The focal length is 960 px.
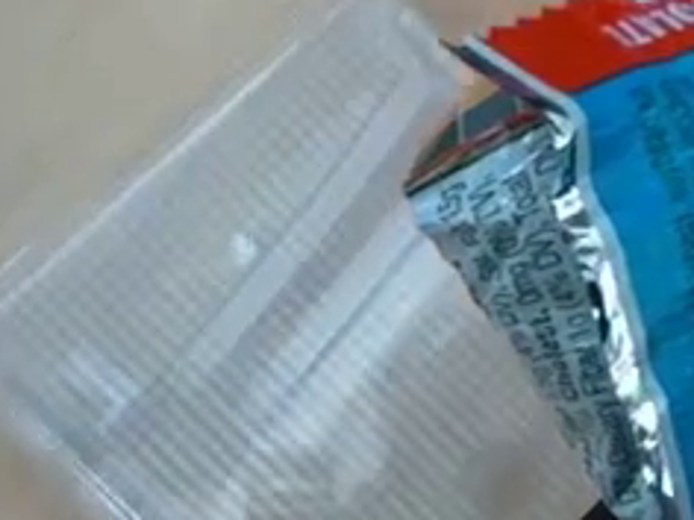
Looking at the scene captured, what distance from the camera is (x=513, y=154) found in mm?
77

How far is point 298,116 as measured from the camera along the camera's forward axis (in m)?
0.223

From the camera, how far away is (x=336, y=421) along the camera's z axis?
0.211 metres

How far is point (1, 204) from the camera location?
22.9 centimetres

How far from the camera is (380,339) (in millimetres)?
213

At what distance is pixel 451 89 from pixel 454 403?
7.1 centimetres

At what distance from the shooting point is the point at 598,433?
76 millimetres

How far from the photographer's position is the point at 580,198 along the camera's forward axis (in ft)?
0.232

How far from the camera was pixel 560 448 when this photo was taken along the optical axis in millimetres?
203

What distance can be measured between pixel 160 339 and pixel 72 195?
37mm

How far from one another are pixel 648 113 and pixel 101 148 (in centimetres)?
17.3

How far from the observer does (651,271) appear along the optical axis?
0.070m

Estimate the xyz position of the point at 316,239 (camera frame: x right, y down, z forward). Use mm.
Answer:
(-6, -4, 218)

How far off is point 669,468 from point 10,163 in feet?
0.620

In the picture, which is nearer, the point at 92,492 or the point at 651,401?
the point at 651,401

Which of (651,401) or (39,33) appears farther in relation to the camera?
(39,33)

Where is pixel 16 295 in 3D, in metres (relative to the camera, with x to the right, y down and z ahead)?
(-0.068, 0.008, 0.227)

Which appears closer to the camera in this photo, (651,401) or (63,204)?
(651,401)

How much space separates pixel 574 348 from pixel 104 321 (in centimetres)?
16.3

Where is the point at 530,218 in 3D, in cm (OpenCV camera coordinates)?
(1.5, -0.3, 7.6)
